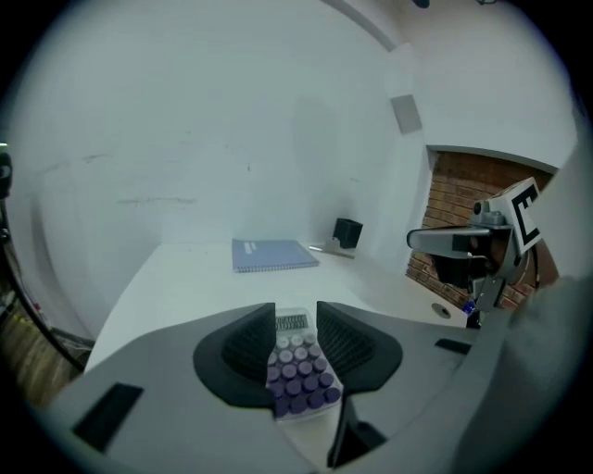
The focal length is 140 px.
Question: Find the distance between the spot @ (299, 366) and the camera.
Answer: About 127 millimeters.

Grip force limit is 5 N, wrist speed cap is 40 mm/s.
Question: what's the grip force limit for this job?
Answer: The grip force limit is 5 N.

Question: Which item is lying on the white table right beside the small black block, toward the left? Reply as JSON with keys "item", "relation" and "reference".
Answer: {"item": "spiral notebook", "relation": "left of", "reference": "small black block"}

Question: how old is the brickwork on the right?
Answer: Can't tell the age of the brickwork from a photo.

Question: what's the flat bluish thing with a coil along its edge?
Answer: It's a spiral-bound notebook.

